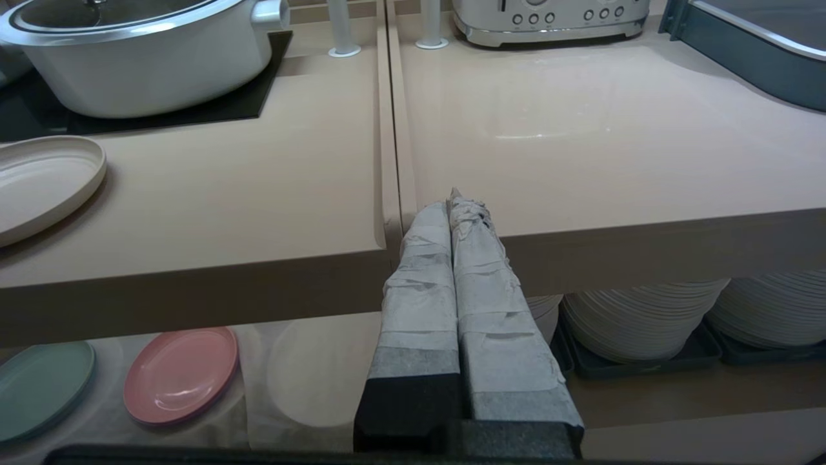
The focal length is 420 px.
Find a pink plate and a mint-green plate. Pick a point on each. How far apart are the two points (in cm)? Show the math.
Pink plate: pixel (182, 370), depth ≈ 71.0 cm
Mint-green plate: pixel (47, 373), depth ≈ 72.3 cm
Difference across the image ≈ 24.7 cm
Depth difference = 72.3 − 71.0 = 1.3 cm
Straight-line distance = √(difference across the image² + depth difference²) = √(24.7² + 1.3²) = 24.7 cm
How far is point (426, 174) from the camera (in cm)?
41.2
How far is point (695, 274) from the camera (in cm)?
38.6
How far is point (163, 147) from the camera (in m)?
0.488
